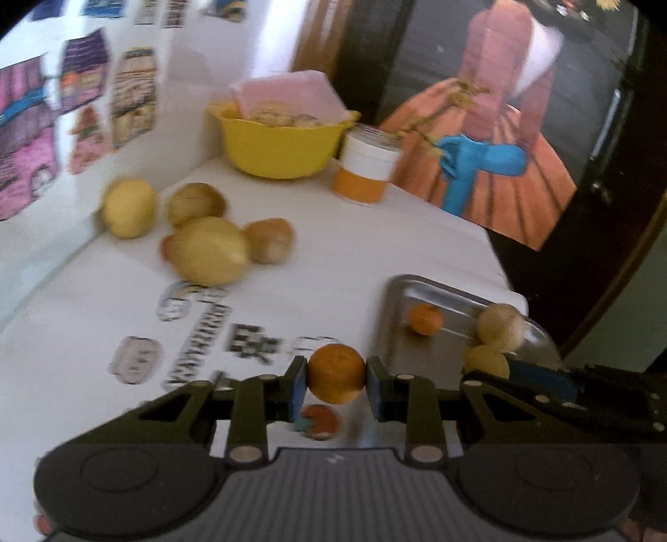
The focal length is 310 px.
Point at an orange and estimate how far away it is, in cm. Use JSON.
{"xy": [337, 369], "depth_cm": 13.7}
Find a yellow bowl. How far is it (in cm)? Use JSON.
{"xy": [265, 151], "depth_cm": 36.2}
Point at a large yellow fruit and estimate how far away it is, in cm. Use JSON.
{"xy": [207, 249], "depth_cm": 21.4}
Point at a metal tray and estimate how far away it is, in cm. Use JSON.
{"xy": [436, 358], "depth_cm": 24.7}
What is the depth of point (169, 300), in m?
0.218
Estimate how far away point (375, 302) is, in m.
0.282
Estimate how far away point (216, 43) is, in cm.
29.9
